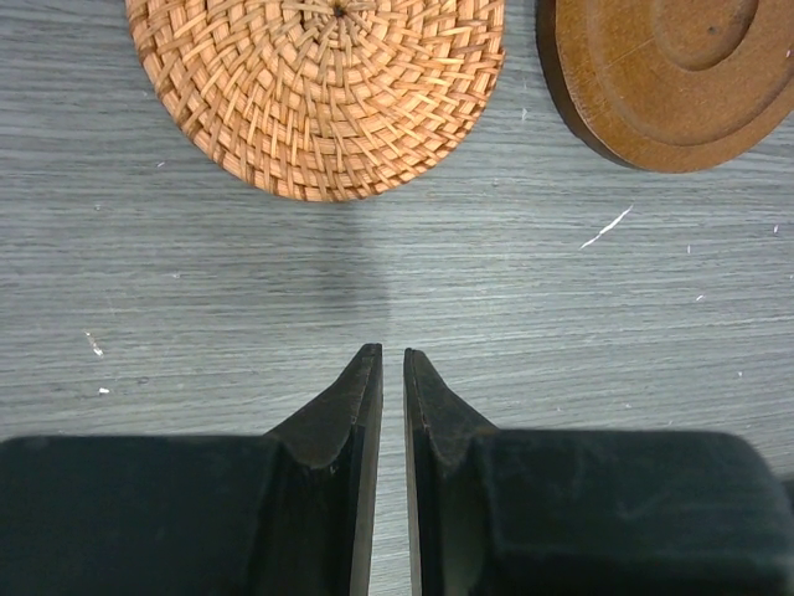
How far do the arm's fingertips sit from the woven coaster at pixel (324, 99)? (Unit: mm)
The fingertips are 78 millimetres from the woven coaster at pixel (324, 99).
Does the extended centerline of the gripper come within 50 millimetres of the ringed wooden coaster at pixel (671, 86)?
nope
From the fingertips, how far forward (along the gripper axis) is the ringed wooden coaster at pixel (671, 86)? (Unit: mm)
Looks like 78 millimetres.
